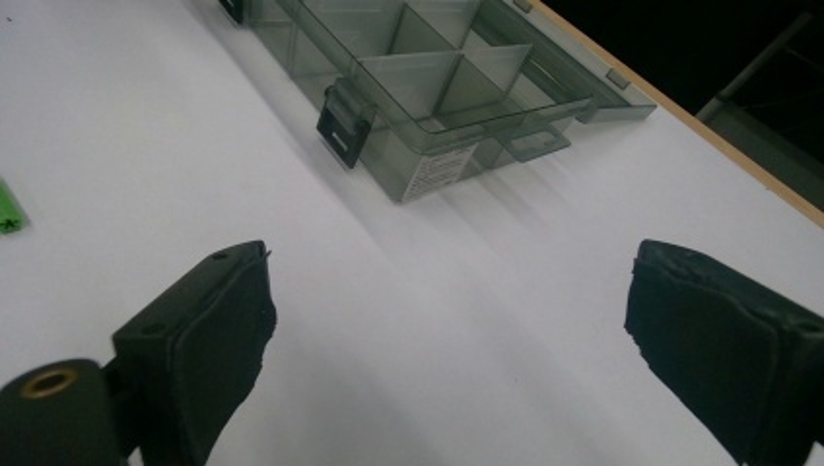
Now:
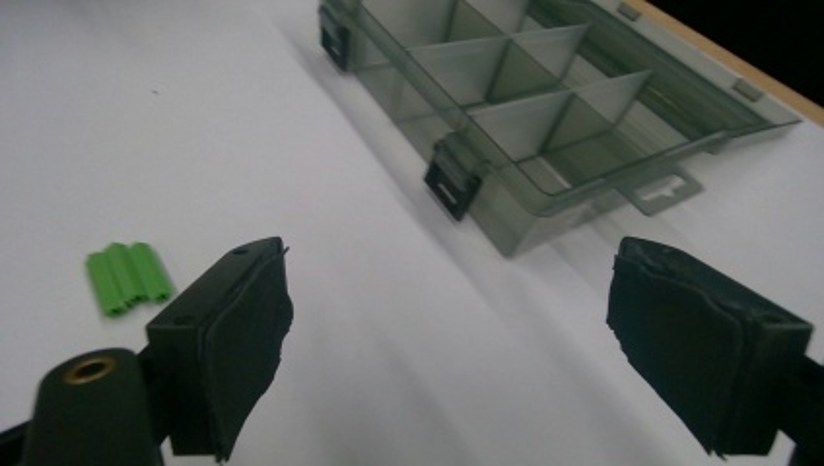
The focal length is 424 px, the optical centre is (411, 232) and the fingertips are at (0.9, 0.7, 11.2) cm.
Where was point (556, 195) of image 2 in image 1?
[437, 133]
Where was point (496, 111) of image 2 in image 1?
[387, 61]
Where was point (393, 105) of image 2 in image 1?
[289, 59]
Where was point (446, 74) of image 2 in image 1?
[343, 31]
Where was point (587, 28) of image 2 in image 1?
[479, 5]
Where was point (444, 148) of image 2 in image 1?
[333, 93]
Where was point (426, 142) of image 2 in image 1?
[320, 93]
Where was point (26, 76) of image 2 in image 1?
out of view
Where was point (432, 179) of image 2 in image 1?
[326, 129]
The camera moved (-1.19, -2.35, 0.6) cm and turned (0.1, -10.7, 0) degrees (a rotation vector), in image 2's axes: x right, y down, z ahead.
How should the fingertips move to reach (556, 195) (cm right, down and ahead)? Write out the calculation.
Match in image 1: (437, 133)
Lens distortion: small
Corrected for the turn = (437, 133) rotated by (-0.1, 10.7, 0) degrees = (518, 131)
Shift in y = 131 - 195 = -64 px
Pixels from centre = 131 - 232 = -101 px
Depth = (focal length * move down - pixels from centre * move ahead) / shift = (424 * (-2.35) - (-101) * 0.6) / (-64) = (-996.4 - (-60.6)) / (-64) = -935.8 / (-64) = 14.6 cm
Right of the camera = (x - centre x) * depth / focal length = (556 - 411) * 14.6 / 424 = 5.0 cm
Down from the camera = (y - centre y) * depth / focal length = (195 - 232) * 14.6 / 424 = -1.3 cm
Offset = (right, down, depth) - fingertips = (5.0, -1.3, 14.6) - (0.9, 0.7, 11.2) = (4.1, -2.0, 3.4) cm
Between the fingers? no
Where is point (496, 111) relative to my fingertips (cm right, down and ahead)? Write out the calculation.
Match in image 1: (387, 61)
Lens distortion: small
Corrected for the turn = (387, 61) rotated by (-0.1, 10.7, 0) degrees = (467, 61)
Shift in y = 61 - 111 = -50 px
Pixels from centre = 61 - 232 = -171 px
Depth = (focal length * move down - pixels from centre * move ahead) / shift = (424 * (-2.35) - (-171) * 0.6) / (-50) = (-996.4 - (-102.6)) / (-50) = -893.8 / (-50) = 17.9 cm
Right of the camera = (x - centre x) * depth / focal length = (496 - 411) * 17.9 / 424 = 3.6 cm
Down from the camera = (y - centre y) * depth / focal length = (111 - 232) * 17.9 / 424 = -5.1 cm
Offset = (right, down, depth) - fingertips = (3.6, -5.1, 17.9) - (0.9, 0.7, 11.2) = (2.7, -5.8, 6.7) cm
Between the fingers? no
